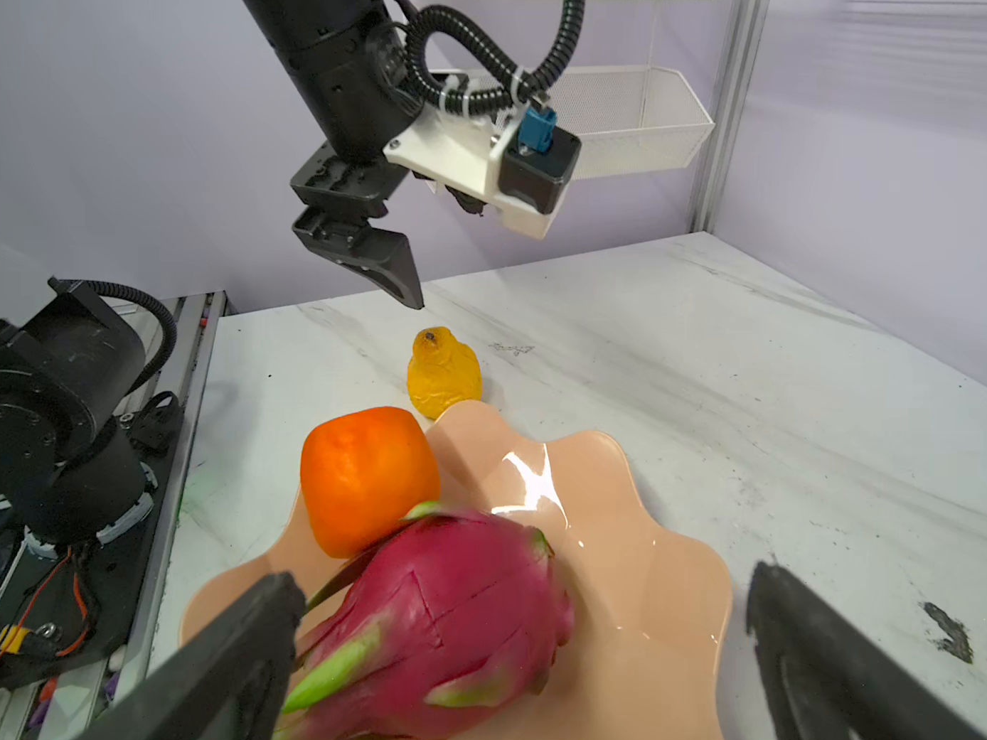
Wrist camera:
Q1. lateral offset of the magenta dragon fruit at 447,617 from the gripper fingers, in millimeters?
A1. 26 millimeters left to line up with the magenta dragon fruit at 447,617.

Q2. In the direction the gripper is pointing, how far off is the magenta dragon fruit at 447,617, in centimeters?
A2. 6.2 centimeters from the fingertips.

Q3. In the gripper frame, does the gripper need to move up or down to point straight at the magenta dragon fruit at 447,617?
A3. In the gripper's own frame, pointing straight at the magenta dragon fruit at 447,617 requires the gripper to move down.

